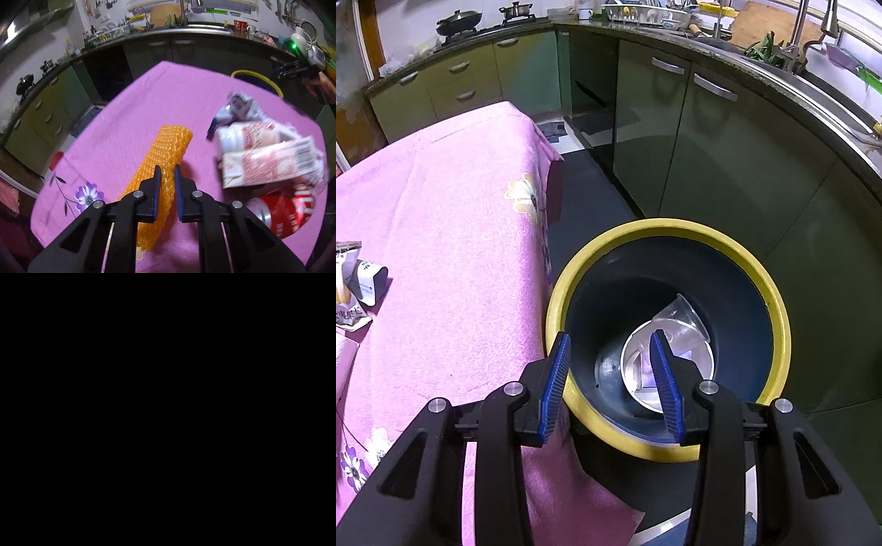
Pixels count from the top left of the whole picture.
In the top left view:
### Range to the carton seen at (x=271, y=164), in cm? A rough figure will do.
9 centimeters

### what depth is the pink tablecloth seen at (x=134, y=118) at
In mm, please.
258 millimeters

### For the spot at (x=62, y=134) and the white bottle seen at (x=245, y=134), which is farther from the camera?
the spot at (x=62, y=134)

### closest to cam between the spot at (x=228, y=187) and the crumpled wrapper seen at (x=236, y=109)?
the spot at (x=228, y=187)

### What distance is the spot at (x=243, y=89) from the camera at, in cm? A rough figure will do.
29 centimeters

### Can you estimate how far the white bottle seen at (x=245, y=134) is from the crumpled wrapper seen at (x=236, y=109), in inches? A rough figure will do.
3 inches

